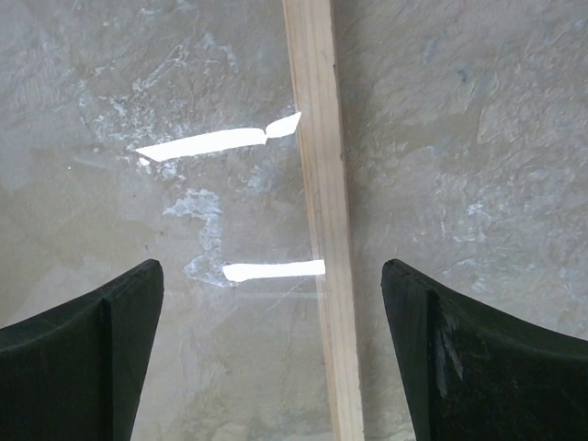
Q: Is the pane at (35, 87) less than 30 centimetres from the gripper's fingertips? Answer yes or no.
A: Yes.
